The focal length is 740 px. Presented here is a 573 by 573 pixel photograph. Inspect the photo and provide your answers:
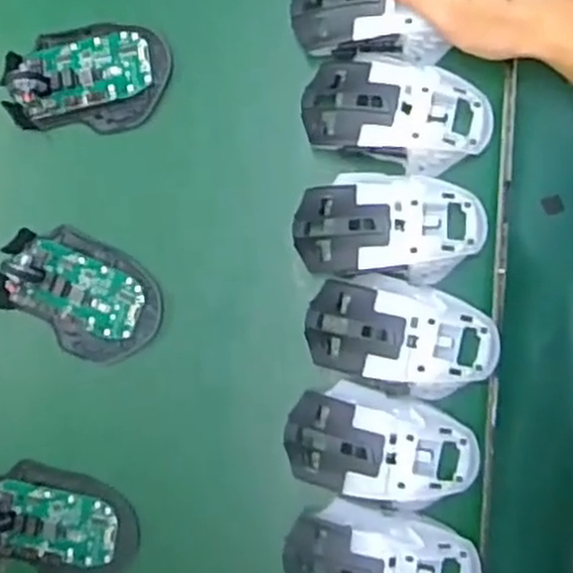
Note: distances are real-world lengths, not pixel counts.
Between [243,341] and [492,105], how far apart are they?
0.22 meters

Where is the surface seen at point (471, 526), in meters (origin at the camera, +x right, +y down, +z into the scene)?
(0.114, 0.148, 0.454)

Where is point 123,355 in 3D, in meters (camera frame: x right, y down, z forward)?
(-0.109, 0.046, 0.498)

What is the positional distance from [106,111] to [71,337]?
0.15 meters

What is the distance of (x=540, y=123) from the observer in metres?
0.46

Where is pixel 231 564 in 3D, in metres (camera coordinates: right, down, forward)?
(-0.036, 0.181, 0.483)

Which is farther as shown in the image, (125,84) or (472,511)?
(125,84)

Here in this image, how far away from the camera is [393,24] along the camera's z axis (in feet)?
1.49

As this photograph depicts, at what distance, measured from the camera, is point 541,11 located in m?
0.42

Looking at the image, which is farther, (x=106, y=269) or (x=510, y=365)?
(x=106, y=269)

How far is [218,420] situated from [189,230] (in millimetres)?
128

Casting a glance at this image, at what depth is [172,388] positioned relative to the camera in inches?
19.50

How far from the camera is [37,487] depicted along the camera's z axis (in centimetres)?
49.9

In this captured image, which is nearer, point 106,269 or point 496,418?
point 496,418

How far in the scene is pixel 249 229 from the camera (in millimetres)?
494

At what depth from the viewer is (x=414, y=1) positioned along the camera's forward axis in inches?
17.15

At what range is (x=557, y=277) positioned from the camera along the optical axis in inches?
17.59

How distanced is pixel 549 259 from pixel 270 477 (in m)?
0.22

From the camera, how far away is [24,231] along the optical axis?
511mm

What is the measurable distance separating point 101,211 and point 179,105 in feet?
0.29

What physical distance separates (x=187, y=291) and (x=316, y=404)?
116mm
